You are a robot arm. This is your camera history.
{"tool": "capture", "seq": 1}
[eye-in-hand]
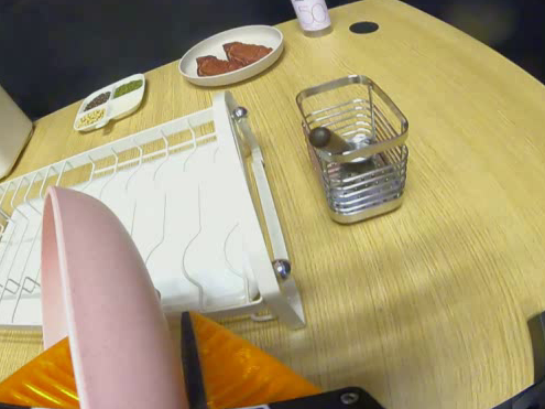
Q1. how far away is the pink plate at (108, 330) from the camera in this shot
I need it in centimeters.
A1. 8.4 cm

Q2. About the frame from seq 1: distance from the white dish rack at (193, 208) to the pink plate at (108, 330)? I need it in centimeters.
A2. 28.8 cm

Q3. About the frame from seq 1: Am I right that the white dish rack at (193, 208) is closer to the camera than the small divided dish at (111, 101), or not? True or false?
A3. true

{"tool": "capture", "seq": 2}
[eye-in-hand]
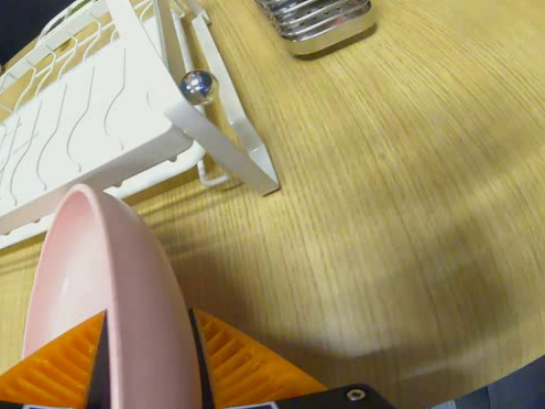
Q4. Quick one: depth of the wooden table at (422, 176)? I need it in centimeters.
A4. 17.9 cm

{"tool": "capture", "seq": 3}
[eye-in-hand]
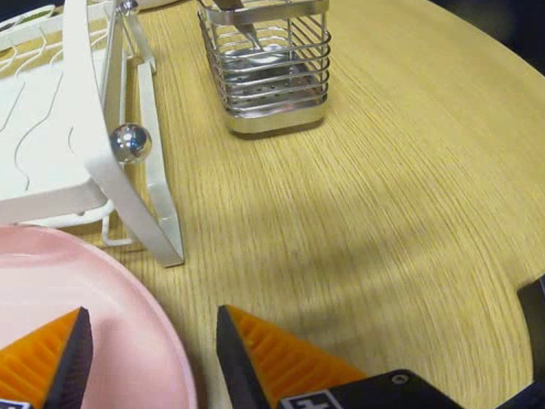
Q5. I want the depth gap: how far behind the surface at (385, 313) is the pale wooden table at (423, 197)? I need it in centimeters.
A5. 3.7 cm

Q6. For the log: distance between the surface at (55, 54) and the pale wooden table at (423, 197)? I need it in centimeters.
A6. 38.3 cm

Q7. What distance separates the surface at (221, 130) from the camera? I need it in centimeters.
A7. 24.2 cm

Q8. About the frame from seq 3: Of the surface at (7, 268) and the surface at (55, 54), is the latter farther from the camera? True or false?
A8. true

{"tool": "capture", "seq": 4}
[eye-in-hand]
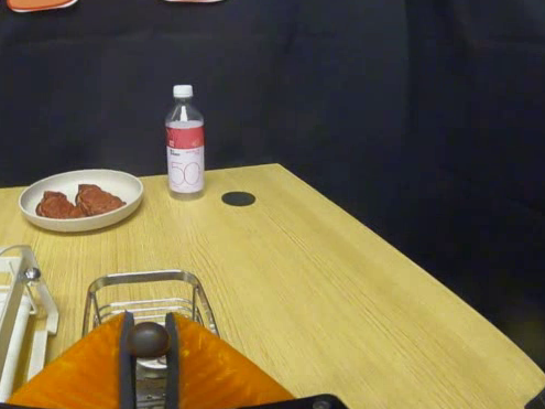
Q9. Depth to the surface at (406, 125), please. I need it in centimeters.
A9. 86.0 cm

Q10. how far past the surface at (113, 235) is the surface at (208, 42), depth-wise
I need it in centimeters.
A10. 21.1 cm

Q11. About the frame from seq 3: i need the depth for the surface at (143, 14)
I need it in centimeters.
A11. 40.6 cm

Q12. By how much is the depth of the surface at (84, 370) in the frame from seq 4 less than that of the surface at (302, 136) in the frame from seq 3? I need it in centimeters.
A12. 14.7 cm

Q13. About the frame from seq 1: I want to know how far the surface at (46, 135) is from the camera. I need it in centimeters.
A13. 62.0 cm

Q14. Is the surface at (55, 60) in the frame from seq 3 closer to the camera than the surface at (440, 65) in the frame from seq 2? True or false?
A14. false

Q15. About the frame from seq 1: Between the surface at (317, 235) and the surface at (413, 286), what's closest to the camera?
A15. the surface at (413, 286)

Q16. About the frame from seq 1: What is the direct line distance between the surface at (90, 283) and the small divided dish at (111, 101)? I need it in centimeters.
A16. 61.6 cm

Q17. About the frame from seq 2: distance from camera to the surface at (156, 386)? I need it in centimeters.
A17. 7.8 cm

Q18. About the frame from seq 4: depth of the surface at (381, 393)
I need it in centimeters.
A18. 23.5 cm

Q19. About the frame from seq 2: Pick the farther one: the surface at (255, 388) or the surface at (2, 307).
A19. the surface at (2, 307)

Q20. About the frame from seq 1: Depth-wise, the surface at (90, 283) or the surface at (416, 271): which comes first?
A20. the surface at (90, 283)

